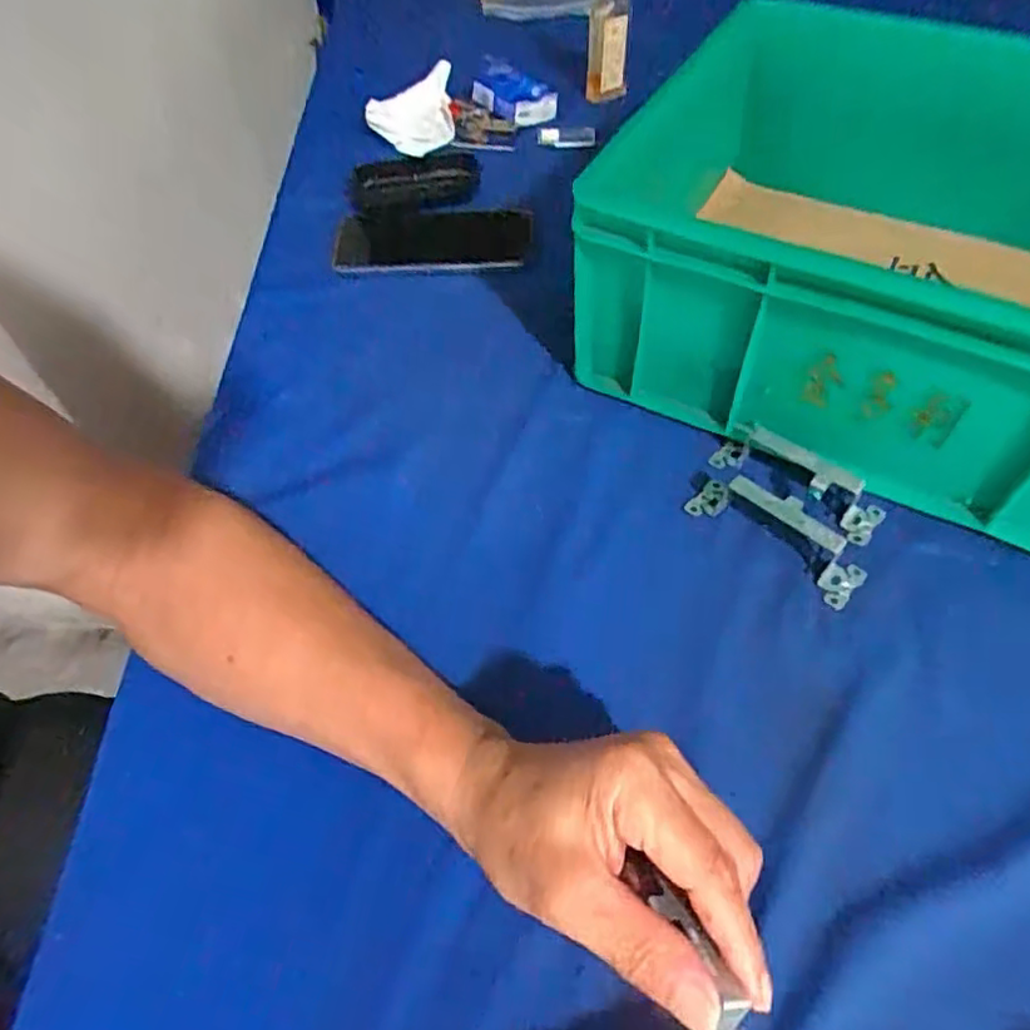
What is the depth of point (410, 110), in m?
0.666
